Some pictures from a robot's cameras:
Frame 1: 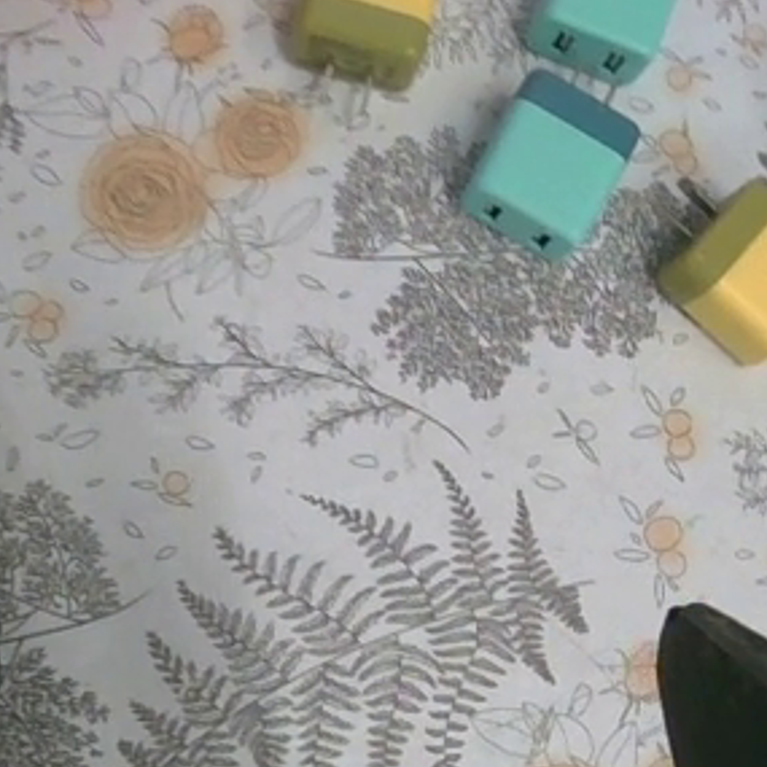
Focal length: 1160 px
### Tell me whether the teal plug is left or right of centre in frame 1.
right

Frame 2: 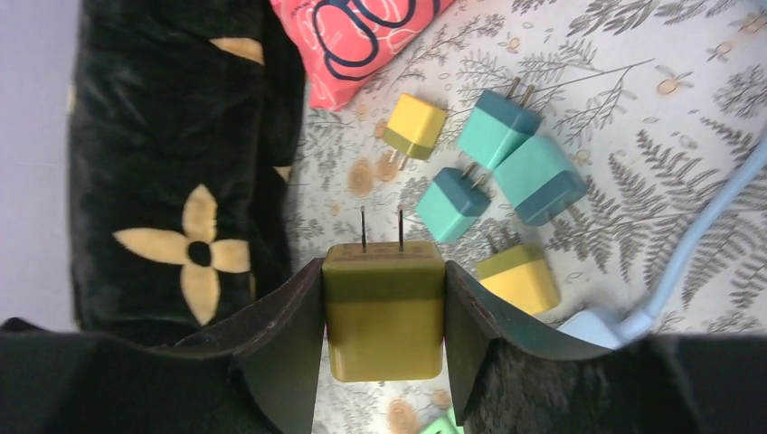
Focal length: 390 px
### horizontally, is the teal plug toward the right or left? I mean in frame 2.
right

